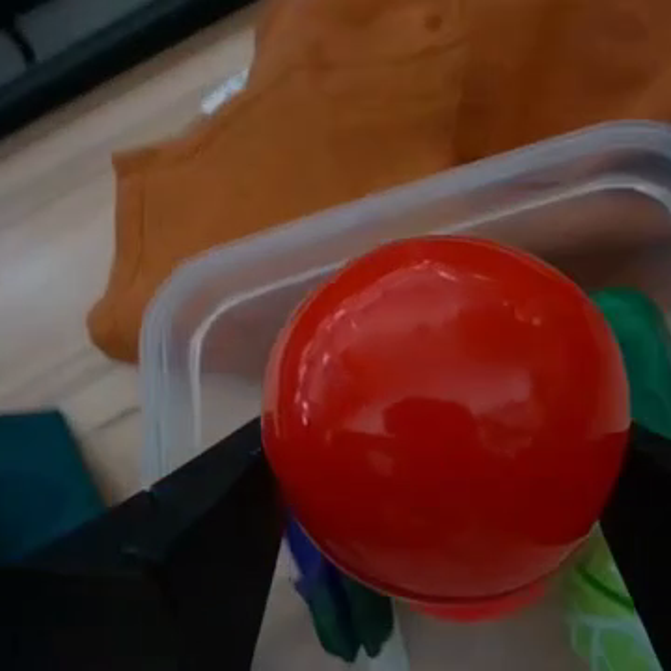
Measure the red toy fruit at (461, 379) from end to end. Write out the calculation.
Actual span ≈ 4.7 cm
Edges: (361, 580), (524, 255)
Span in pixels = √((524 - 361)² + (580 - 255)²) = 364 px
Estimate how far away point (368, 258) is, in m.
0.083
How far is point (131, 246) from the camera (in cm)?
28.3
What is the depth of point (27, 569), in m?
0.041
